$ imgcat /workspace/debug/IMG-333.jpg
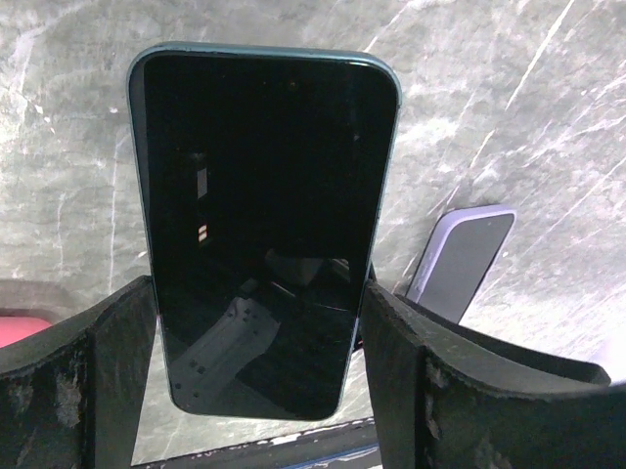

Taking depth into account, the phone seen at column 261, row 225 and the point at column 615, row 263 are 565 mm apart.
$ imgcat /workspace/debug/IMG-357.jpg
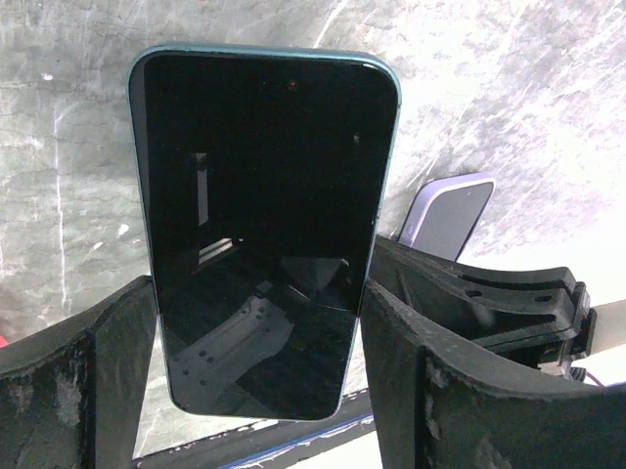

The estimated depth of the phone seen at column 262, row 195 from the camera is 126 mm.
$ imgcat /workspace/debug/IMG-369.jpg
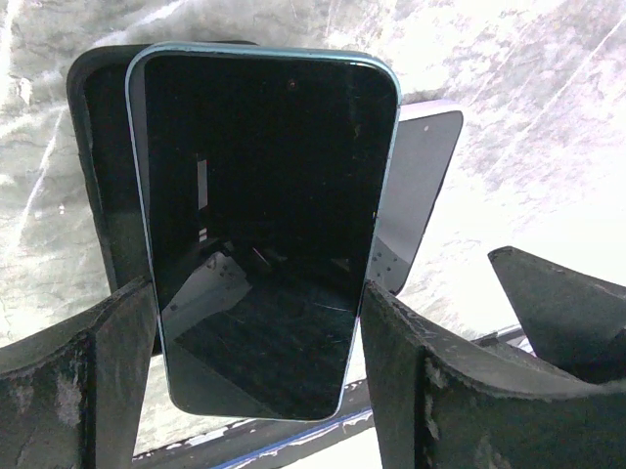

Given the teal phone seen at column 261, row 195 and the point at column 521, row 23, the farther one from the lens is the point at column 521, row 23.
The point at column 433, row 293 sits 382 mm from the camera.
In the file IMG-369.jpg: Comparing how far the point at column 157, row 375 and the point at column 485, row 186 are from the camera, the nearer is the point at column 157, row 375.
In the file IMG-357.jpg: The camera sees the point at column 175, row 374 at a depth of 159 mm.
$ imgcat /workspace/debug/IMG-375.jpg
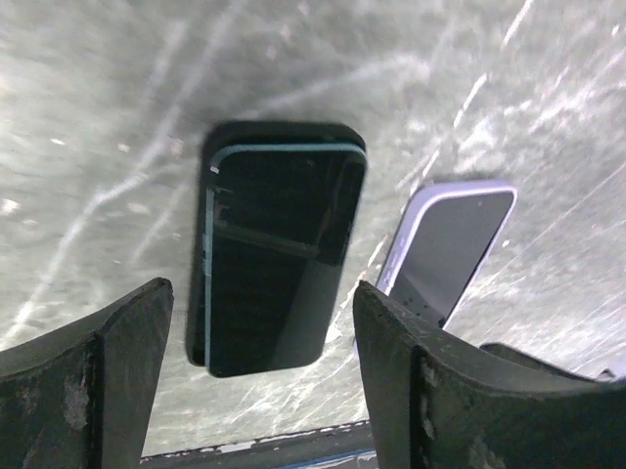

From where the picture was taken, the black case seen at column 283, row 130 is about 176 mm away.
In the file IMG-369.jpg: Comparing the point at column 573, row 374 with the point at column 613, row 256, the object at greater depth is the point at column 613, row 256.
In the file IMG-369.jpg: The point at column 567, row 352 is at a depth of 238 mm.
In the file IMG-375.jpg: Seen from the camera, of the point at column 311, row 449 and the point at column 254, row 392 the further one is the point at column 311, row 449.
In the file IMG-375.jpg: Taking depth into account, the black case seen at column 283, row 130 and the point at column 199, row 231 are 60 mm apart.
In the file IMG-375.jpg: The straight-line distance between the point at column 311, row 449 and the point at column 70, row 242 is 332 mm.
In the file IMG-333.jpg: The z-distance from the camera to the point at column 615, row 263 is 544 mm.
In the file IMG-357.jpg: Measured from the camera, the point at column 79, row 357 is 82 mm away.
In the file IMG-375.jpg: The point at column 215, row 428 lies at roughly 316 mm from the camera.
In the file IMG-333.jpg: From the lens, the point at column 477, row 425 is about 66 mm away.
